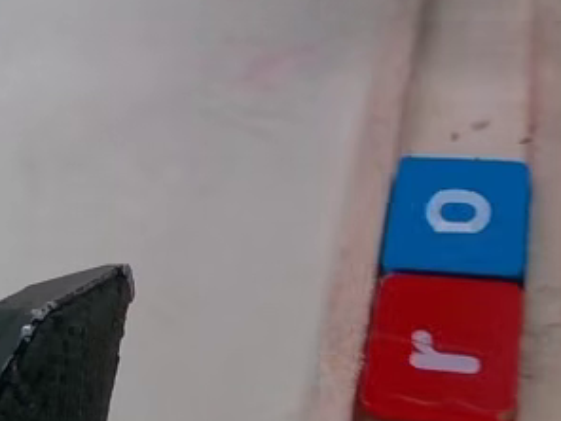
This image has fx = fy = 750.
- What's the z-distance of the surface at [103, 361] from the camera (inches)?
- 3.7 in
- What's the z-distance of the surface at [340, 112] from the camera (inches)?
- 8.0 in
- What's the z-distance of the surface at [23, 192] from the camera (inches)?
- 8.1 in
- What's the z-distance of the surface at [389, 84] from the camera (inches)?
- 8.0 in
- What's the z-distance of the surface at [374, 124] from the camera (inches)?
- 7.7 in
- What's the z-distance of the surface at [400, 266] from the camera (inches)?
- 6.5 in
